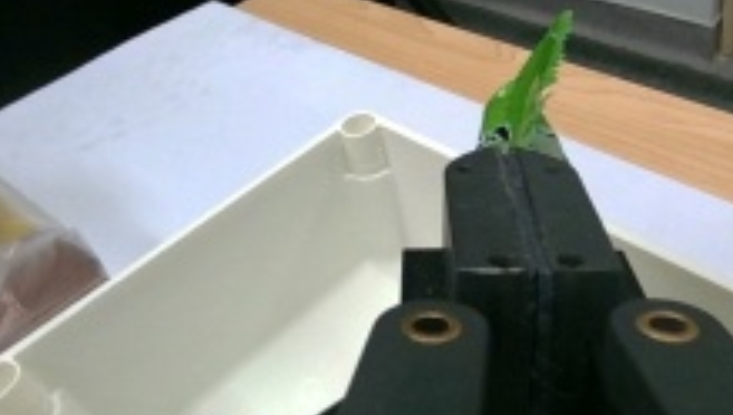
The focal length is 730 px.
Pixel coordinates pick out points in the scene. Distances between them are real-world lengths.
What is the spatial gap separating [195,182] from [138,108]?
11.9 centimetres

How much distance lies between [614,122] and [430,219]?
17.9cm

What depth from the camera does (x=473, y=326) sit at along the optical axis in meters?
0.072

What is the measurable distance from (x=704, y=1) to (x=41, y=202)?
4.377ft

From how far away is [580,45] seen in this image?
5.226 ft

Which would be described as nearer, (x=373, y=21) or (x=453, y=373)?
(x=453, y=373)

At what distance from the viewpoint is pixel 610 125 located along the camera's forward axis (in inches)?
17.43

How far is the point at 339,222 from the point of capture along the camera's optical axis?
35.0 cm

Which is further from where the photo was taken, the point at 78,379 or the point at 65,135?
the point at 65,135

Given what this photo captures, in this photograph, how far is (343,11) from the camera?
63.5 centimetres

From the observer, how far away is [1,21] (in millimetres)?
1290

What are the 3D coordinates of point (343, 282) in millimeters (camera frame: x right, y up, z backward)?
(-10, -37, -365)

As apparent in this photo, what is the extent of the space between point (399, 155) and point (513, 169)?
205 millimetres

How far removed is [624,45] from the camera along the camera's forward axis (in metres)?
1.555

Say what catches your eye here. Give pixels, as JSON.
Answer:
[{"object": "green packet", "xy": [540, 78]}]

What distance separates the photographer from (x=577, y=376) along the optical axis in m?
0.082

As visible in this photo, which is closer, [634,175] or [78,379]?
[78,379]

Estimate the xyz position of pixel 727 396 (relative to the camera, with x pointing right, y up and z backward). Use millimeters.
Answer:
(31, -16, -59)
